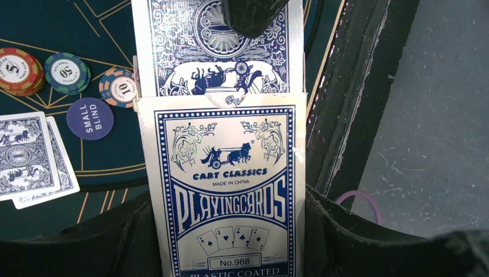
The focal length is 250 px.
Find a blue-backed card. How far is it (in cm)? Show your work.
Location: (29, 177)
Edge pixels: (15, 114), (30, 194)
Apparent size = sqrt((30 - 15)^2 + (194 - 114)^2) = 81 px
True size: about 8.6 cm
Distance from the camera = focal length * true size / apparent size = 250 * 8.6 / 81 = 26.5 cm
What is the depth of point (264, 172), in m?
0.101
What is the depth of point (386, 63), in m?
0.365
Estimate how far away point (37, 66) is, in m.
0.242
